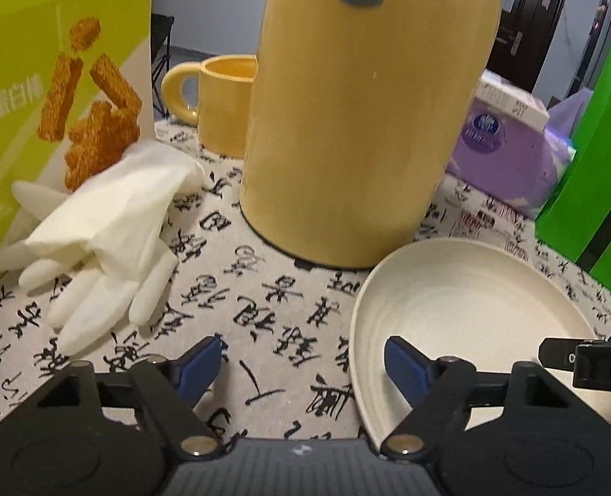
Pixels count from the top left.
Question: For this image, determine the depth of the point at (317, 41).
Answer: 5.6 inches

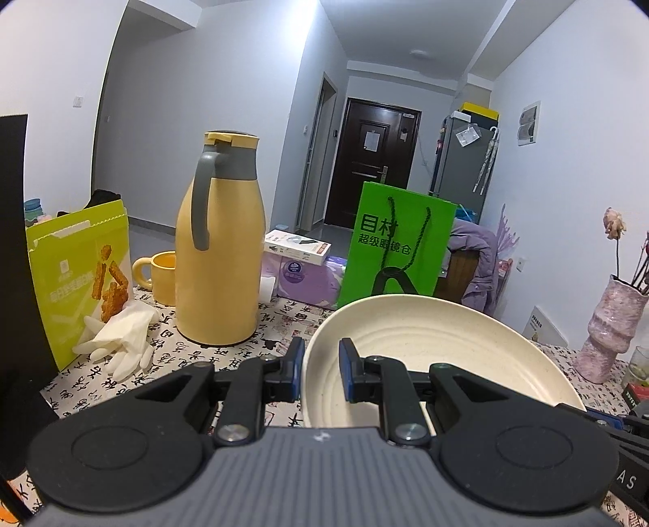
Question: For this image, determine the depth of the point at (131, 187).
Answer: 119.9 inches

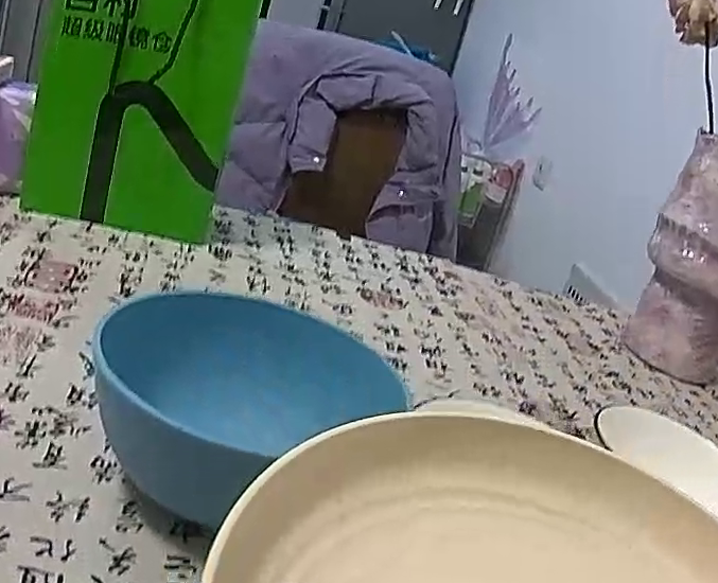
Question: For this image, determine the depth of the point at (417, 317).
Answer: 26.8 inches

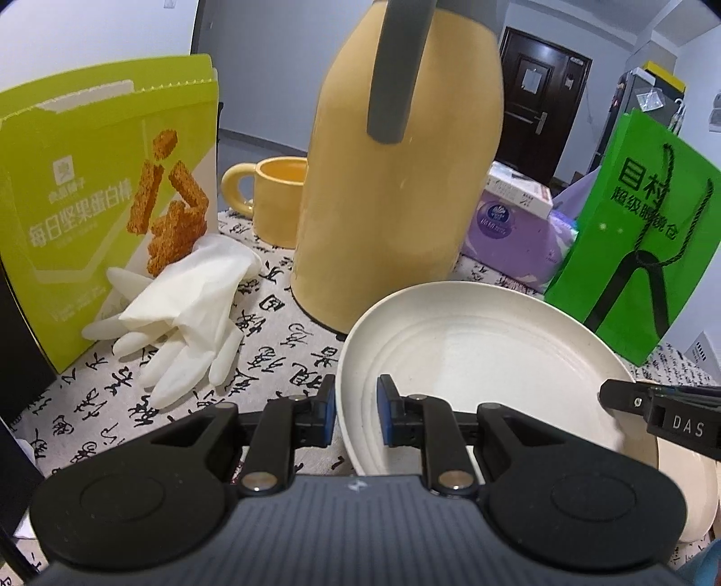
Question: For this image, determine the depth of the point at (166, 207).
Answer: 9.2 inches

